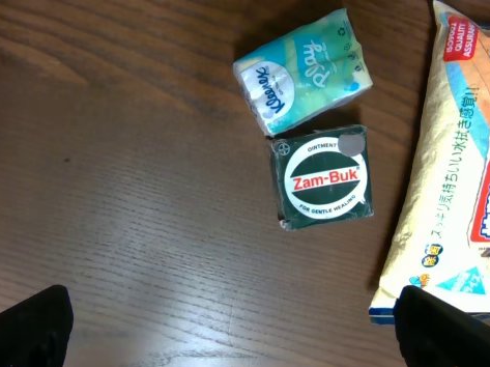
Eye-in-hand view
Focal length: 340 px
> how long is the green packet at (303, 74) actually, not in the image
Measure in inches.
3.0
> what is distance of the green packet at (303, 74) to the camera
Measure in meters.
0.203
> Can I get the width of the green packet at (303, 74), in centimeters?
5.0
